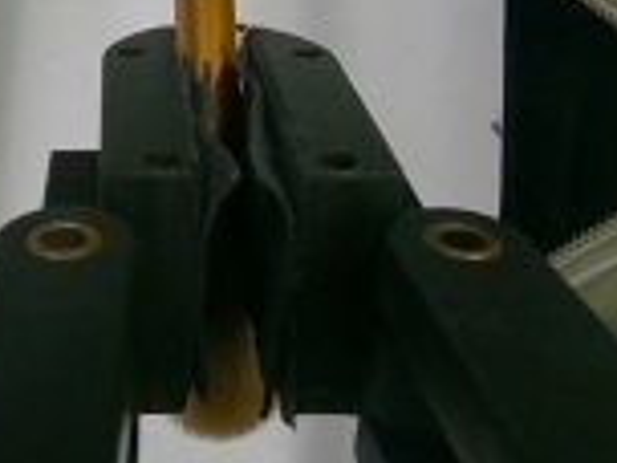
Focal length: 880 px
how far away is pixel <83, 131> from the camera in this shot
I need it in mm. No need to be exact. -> about 199 mm
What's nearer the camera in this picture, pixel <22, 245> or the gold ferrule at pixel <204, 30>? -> pixel <22, 245>
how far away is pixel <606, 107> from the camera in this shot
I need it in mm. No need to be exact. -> about 268 mm
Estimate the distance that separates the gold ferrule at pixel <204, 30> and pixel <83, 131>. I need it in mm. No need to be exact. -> about 106 mm
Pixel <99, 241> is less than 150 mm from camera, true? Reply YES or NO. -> YES
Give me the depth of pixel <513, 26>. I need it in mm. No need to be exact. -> about 272 mm
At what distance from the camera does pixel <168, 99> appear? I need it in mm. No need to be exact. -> about 92 mm
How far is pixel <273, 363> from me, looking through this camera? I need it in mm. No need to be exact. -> about 90 mm
